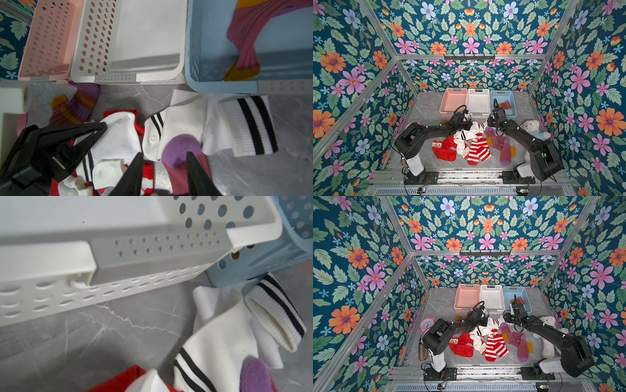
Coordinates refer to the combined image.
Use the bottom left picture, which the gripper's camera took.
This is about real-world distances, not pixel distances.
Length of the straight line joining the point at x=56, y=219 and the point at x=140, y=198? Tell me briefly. Around 0.091 m.
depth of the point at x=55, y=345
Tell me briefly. Depth: 0.132 m.
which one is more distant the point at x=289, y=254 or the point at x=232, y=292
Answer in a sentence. The point at x=232, y=292 is more distant.
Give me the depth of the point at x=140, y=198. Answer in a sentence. It's roughly 0.228 m from the lens.
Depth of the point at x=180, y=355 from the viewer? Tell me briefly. About 0.175 m from the camera.
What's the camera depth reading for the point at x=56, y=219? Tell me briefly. 0.168 m, roughly.
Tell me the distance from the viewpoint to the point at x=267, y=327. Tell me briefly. Maybe 0.247 m.
